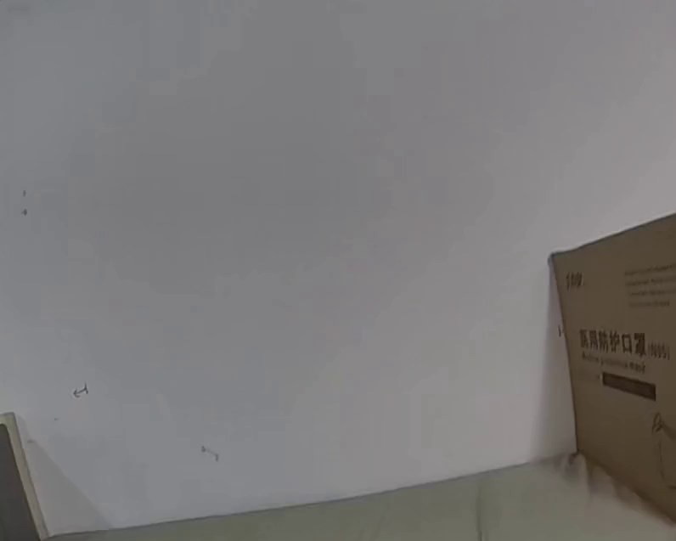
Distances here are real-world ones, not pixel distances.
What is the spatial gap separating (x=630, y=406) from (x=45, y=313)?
143.7 cm

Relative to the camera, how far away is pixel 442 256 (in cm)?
115.9

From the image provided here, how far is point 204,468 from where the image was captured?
111.1 centimetres

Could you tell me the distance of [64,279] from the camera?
1188 millimetres

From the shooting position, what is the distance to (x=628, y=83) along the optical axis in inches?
47.10

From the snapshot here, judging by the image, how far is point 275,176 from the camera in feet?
3.93

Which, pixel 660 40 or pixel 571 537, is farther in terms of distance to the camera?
pixel 660 40

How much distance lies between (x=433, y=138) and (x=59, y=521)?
147.7 cm

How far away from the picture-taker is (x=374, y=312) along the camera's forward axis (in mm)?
1148

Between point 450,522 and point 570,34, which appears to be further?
point 570,34

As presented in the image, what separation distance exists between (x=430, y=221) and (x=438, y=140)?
0.21m

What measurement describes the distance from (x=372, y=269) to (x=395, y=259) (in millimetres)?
60

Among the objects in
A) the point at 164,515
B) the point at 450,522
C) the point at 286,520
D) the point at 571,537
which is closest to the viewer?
the point at 571,537

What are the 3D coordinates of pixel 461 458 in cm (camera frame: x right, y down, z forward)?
(31.1, 44.9, 109.5)

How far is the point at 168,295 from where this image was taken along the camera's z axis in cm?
117.1

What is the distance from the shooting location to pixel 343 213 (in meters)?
1.18

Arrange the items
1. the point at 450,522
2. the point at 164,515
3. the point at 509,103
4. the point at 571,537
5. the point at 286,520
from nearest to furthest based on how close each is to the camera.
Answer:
the point at 571,537
the point at 450,522
the point at 286,520
the point at 164,515
the point at 509,103

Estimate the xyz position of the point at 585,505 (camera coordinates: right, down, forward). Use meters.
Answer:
(0.473, 0.409, 0.748)

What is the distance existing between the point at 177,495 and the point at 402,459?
1.950 feet

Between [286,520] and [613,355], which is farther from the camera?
[286,520]

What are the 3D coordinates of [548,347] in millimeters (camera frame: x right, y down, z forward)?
(525, 171, 1124)

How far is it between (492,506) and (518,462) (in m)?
0.30

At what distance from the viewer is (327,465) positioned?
1102 mm
